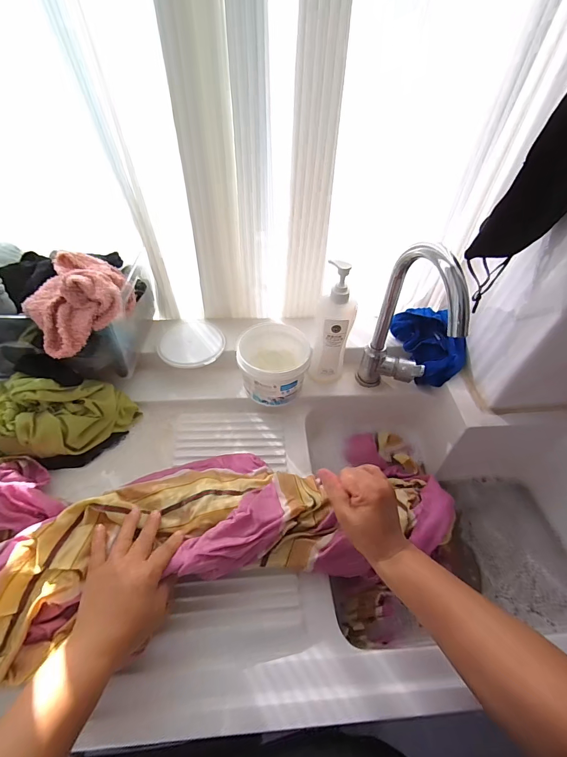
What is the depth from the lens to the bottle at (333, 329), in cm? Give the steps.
Edge pixels: (347, 262), (321, 383)
Physical span across the view ~ 21.8 cm
Span in pixels = sqrt((347 - 321)**2 + (383 - 262)**2) = 124 px
Focal length ~ 350 px
Depth = focal length * physical span / span in pixels = 350 * 21.8 / 124 = 61.5 cm
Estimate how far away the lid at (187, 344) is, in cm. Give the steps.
Edge pixels: (157, 343), (226, 343)
Physical span across the view ~ 13.5 cm
Span in pixels = 226 - 157 = 69 px
Depth = focal length * physical span / span in pixels = 350 * 13.5 / 69 = 68.5 cm
